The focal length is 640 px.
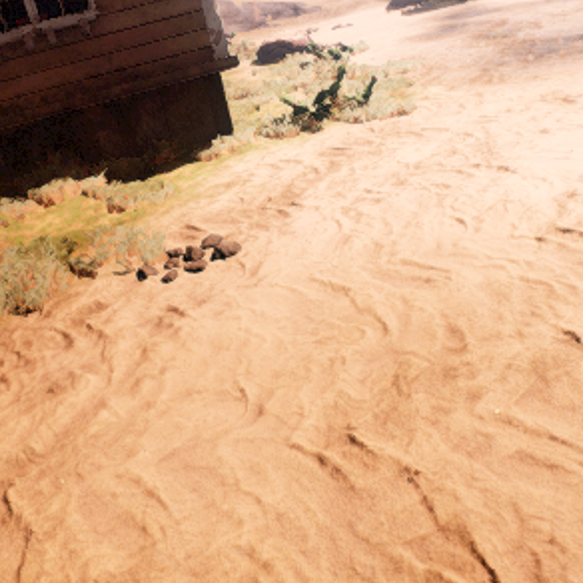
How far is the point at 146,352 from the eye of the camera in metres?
3.50

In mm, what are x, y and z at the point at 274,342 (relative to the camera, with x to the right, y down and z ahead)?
(-105, 235, 3369)

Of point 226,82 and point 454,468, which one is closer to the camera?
point 454,468

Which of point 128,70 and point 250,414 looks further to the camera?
point 128,70

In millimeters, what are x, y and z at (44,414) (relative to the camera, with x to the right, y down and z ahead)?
(-1203, 584, 3125)

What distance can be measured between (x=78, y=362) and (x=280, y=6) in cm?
2335

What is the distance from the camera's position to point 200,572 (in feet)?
7.36

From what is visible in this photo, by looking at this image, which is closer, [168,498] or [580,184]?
[168,498]

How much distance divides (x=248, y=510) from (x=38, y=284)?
9.00 ft

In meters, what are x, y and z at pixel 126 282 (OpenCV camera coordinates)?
(-1.16, -0.07, 4.42)

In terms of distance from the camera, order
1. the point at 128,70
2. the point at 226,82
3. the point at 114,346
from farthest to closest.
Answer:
1. the point at 226,82
2. the point at 128,70
3. the point at 114,346

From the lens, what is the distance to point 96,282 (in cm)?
449

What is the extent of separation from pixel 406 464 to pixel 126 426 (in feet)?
4.05

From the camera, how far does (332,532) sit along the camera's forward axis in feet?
7.58

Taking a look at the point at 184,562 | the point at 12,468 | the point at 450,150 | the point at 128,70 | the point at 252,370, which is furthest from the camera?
the point at 128,70

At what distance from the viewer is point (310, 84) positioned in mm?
9989

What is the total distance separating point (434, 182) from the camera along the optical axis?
4914mm

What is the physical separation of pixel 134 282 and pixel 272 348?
1.50 metres

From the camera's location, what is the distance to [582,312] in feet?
10.2

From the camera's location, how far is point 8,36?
629cm

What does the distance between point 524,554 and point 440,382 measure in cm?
83

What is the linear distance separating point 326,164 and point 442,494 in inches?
160

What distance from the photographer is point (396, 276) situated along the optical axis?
3.78 meters
